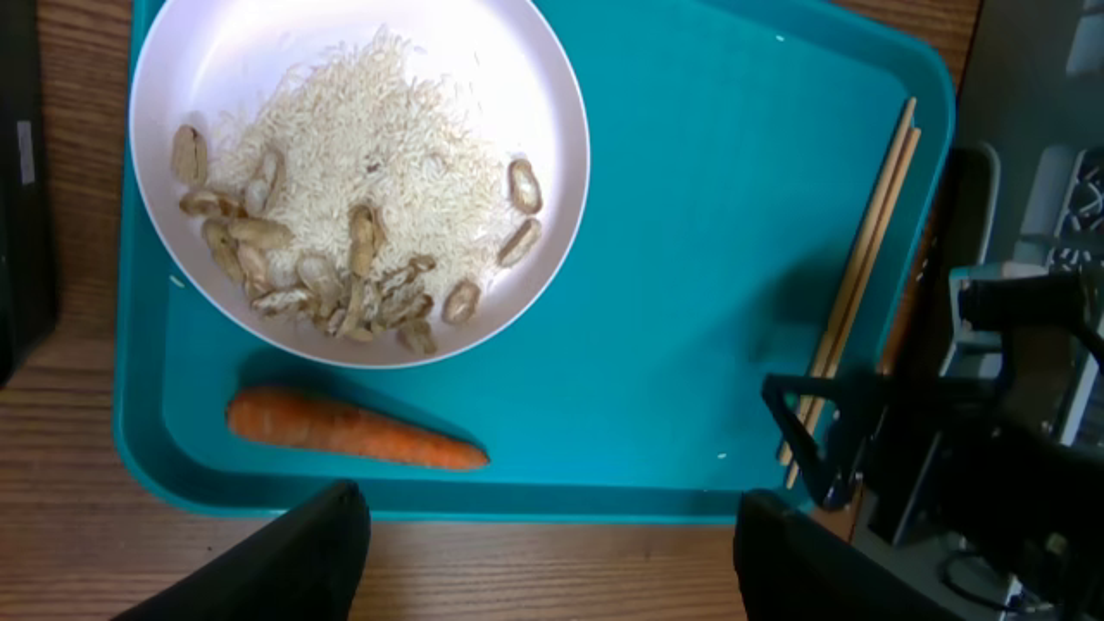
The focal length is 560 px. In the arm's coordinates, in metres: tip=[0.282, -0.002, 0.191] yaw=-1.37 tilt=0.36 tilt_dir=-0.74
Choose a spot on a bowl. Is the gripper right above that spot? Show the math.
Bowl: at (225, 45)
Spot straight below the gripper: (438, 289)
Offset right in the image ≈ -0.081 m
Offset up in the image ≈ 0.104 m
Image right, in the arm's axes = (cos(yaw), sin(yaw)) = (cos(-1.37), sin(-1.37)) = (0.199, -0.980)
Image up, in the arm's axes = (-sin(yaw), cos(yaw)) = (0.980, 0.199)
Move = offset right × image right + offset up × image up = -0.081 × (0.199, -0.980) + 0.104 × (0.980, 0.199) = (0.086, 0.100) m
New position = tip + move = (0.282, -0.002) + (0.086, 0.100) = (0.368, 0.098) m
Distance to move = √(0.086² + 0.100²) = 0.132 m
Lined up (within 0.02 m)? 0.132 ≥ 0.02, so no
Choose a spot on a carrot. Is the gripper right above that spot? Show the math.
Carrot: at (285, 420)
Spot straight below the gripper: (438, 289)
Offset right in the image ≈ -0.072 m
Offset up in the image ≈ -0.053 m
Image right, in the arm's axes = (cos(yaw), sin(yaw)) = (cos(-1.37), sin(-1.37)) = (0.199, -0.980)
Image up, in the arm's axes = (-sin(yaw), cos(yaw)) = (0.980, 0.199)
Move = offset right × image right + offset up × image up = -0.072 × (0.199, -0.980) + (-0.053) × (0.980, 0.199) = (-0.066, 0.060) m
New position = tip + move = (0.282, -0.002) + (-0.066, 0.060) = (0.216, 0.058) m
Distance to move = √((-0.066)² + 0.060²) = 0.089 m
Lined up (within 0.02 m)? 0.089 ≥ 0.02, so no
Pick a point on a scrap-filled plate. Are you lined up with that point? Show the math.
Scrap-filled plate: at (397, 95)
Spot straight below the gripper: (438, 289)
Offset right in the image ≈ -0.015 m
Offset up in the image ≈ 0.088 m
Image right, in the arm's axes = (cos(yaw), sin(yaw)) = (cos(-1.37), sin(-1.37)) = (0.199, -0.980)
Image up, in the arm's axes = (-sin(yaw), cos(yaw)) = (0.980, 0.199)
Move = offset right × image right + offset up × image up = -0.015 × (0.199, -0.980) + 0.088 × (0.980, 0.199) = (0.083, 0.032) m
New position = tip + move = (0.282, -0.002) + (0.083, 0.032) = (0.365, 0.030) m
Distance to move = √(0.083² + 0.032²) = 0.089 m
Lined up (within 0.02 m)? 0.089 ≥ 0.02, so no
